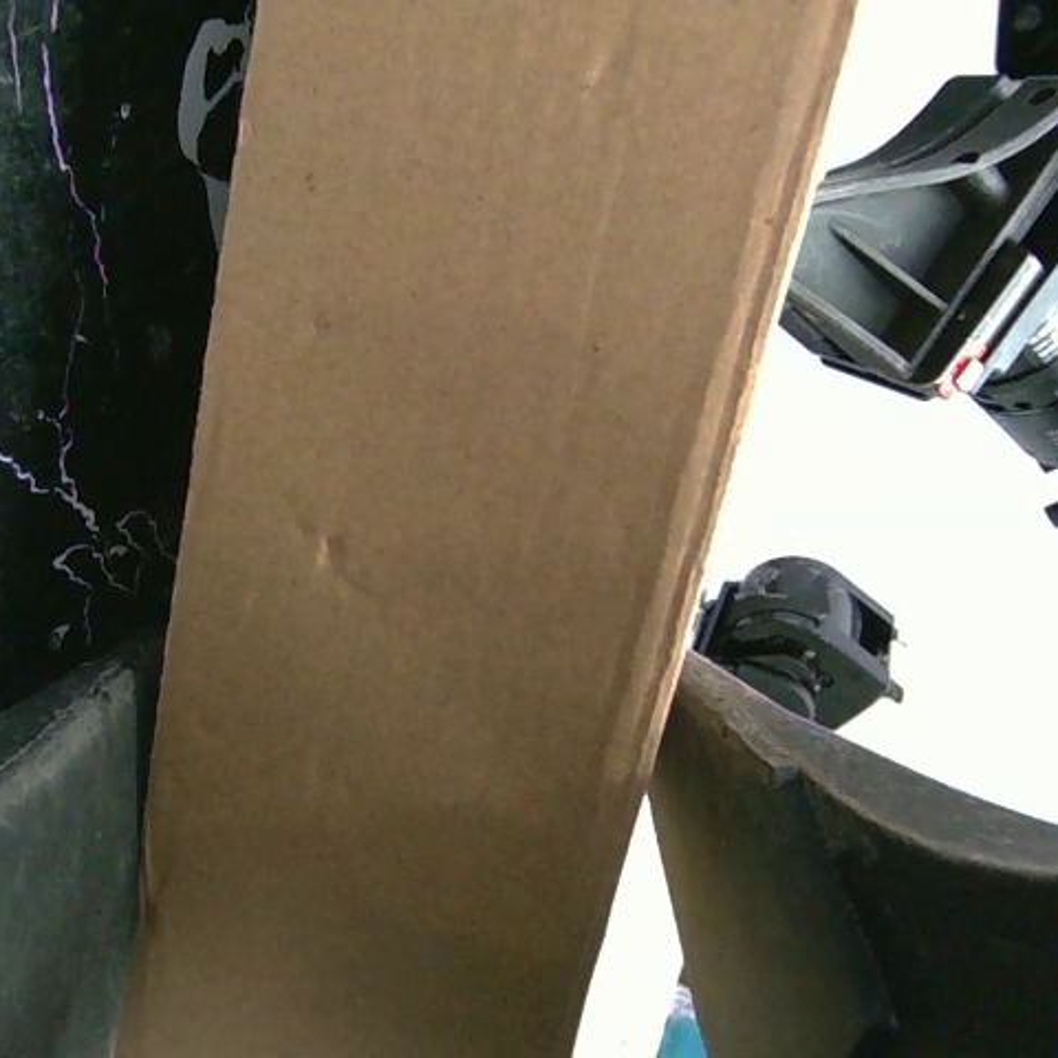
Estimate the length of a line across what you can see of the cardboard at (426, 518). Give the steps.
Real size ≈ 5.6 cm
Edge pixels: (193, 485), (701, 558)
Apparent size = √((701 - 193)² + (558 - 485)²) = 513 px
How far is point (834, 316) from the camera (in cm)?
29.3
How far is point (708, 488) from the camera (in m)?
0.096
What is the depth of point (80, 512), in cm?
13.7
